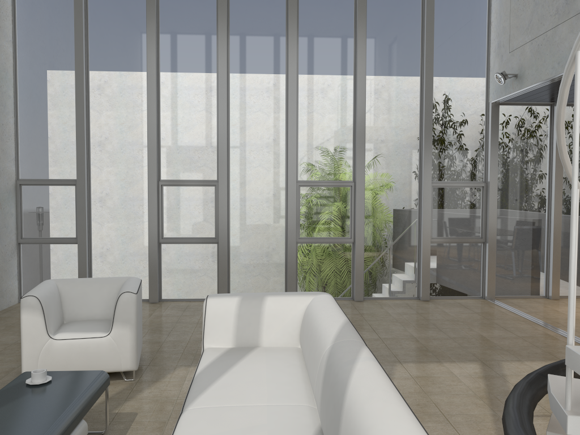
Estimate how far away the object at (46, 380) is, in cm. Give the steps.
Opposite edges: (25, 382), (51, 378)
True span ~ 15.0 cm
Span in pixels = sqrt((51 - 25)**2 + (382 - 378)**2) = 26 px
Focal length ~ 500 px
Distance = focal length * true span / span in pixels = 500 * 15.0 / 26 = 288.5 cm
